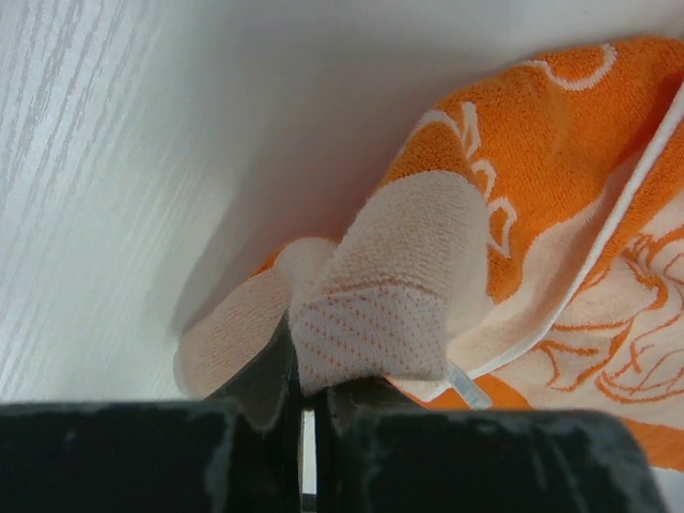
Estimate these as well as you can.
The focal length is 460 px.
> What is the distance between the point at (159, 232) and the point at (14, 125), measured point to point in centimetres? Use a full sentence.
Measured point to point, the point at (159, 232) and the point at (14, 125) are 6.0 centimetres apart.
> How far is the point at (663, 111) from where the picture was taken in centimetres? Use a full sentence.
Measured from the camera, the point at (663, 111) is 21.2 centimetres away.
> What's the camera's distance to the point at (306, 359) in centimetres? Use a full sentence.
The distance between the lens and the point at (306, 359) is 9.5 centimetres.
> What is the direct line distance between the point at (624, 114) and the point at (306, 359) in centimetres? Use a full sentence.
The 3D distance between the point at (624, 114) and the point at (306, 359) comes to 19.3 centimetres.
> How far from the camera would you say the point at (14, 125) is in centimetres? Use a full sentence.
The z-distance from the camera to the point at (14, 125) is 14.5 centimetres.
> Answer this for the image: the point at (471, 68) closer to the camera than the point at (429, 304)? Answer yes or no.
No
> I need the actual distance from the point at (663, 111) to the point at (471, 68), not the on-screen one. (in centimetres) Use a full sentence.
The distance from the point at (663, 111) to the point at (471, 68) is 9.5 centimetres.
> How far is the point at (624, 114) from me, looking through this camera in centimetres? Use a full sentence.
In camera coordinates, the point at (624, 114) has a depth of 20.9 centimetres.
